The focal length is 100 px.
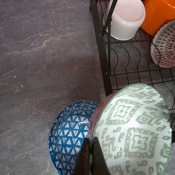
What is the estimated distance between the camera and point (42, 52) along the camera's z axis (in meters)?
0.281

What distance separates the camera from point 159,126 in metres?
0.134

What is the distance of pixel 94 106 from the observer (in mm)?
175

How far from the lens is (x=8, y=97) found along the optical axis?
248 mm

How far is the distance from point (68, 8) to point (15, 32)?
174 mm

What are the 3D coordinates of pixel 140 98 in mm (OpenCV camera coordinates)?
(71, 13, 131)

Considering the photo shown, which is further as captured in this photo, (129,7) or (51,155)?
(129,7)

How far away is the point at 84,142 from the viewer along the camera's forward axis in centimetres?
8.6

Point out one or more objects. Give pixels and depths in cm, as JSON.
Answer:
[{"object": "tilted green-patterned bowl", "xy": [133, 128], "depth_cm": 14.9}, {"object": "dish rack", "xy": [101, 50], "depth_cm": 24.7}]

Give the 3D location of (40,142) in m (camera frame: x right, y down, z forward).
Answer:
(-0.109, 0.121, 0.235)

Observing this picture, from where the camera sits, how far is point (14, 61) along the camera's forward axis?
267mm

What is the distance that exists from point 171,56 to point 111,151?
12.20 inches

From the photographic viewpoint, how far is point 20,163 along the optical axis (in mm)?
222

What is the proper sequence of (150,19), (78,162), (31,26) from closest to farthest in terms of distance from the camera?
(78,162) → (150,19) → (31,26)

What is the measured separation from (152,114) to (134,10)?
0.246 metres

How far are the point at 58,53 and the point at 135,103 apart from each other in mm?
238

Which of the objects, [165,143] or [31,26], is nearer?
[165,143]

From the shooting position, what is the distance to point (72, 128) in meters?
0.153
